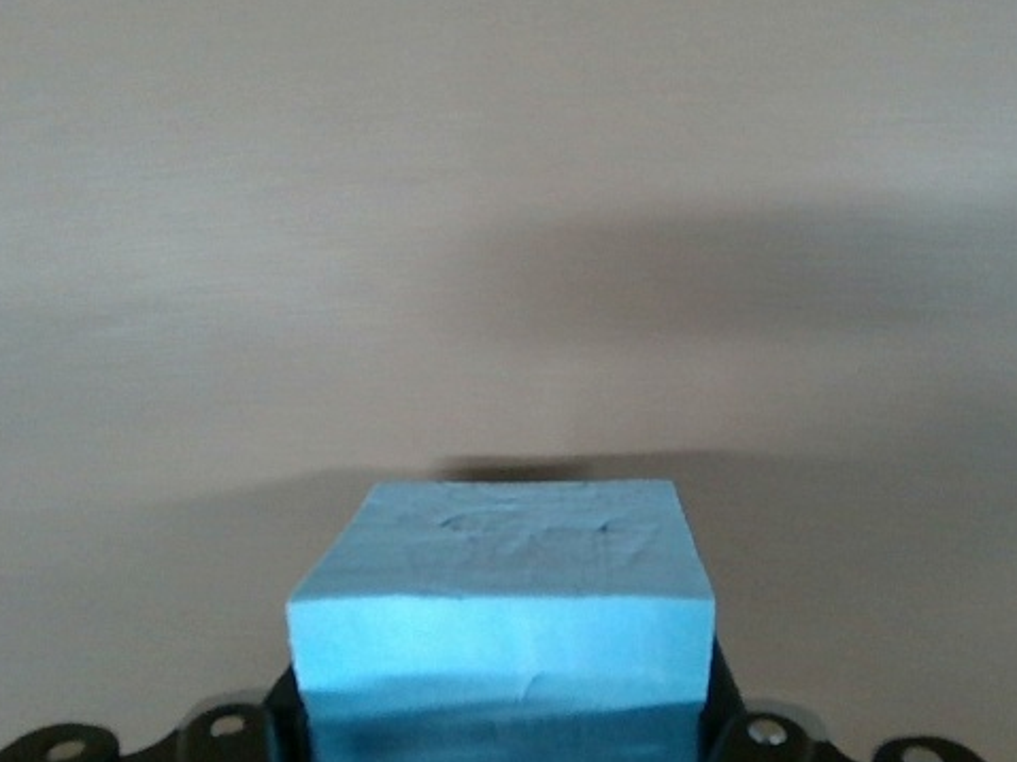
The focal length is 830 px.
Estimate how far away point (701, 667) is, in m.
0.119
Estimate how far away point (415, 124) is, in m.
0.190
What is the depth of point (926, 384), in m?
0.203
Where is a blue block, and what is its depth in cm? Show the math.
Pixel: (501, 643)
Edges: (298, 676), (707, 676)
Span in the image = 707 − 298 = 409 px
Real span ≈ 5.9 cm
Distance = focal length × real span ÷ span in the image = 830 × 5.9 ÷ 409 = 12.0 cm
